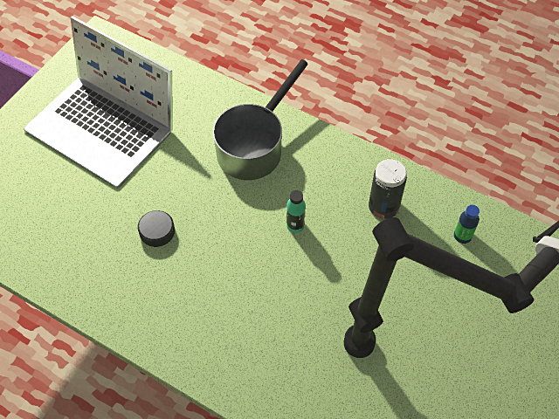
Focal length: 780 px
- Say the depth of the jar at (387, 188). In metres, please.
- 1.78m
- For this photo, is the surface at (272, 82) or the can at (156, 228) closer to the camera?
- the can at (156, 228)
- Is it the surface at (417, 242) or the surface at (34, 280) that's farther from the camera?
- the surface at (34, 280)
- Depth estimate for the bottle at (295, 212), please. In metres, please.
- 1.79m
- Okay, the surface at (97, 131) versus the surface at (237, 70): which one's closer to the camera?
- the surface at (97, 131)
